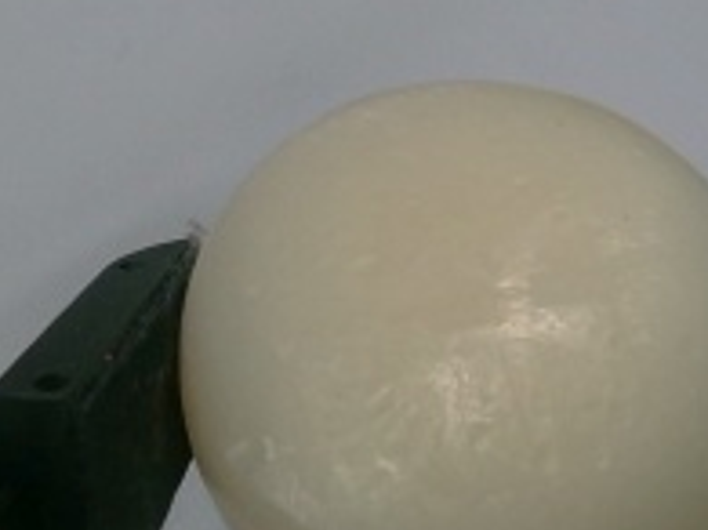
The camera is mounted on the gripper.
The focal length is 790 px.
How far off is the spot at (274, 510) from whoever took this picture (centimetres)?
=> 7.2 centimetres
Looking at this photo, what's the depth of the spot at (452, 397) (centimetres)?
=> 7.1 centimetres
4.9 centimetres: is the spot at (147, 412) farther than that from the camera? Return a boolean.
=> True
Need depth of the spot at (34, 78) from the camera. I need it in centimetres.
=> 21.6 centimetres
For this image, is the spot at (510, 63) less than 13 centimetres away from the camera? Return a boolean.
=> False
